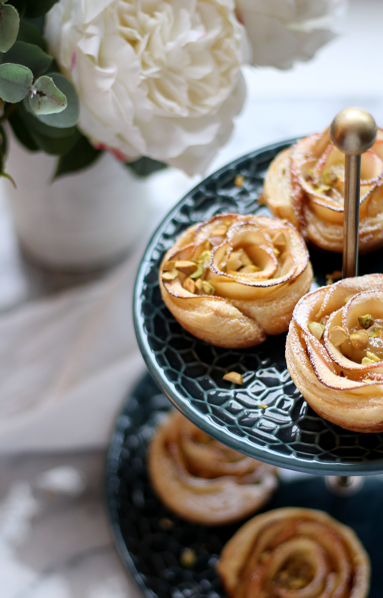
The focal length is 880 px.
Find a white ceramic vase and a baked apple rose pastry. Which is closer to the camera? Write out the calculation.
White ceramic vase: at (75, 210), depth ≈ 61.9 cm
Baked apple rose pastry: at (236, 278), depth ≈ 42.6 cm
Depths: 42.6 < 61.9
Closer: baked apple rose pastry
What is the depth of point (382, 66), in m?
0.824
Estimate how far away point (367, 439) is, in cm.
40.4
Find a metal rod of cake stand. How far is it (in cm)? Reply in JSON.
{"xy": [352, 147], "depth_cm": 37.2}
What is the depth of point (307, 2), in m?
0.475
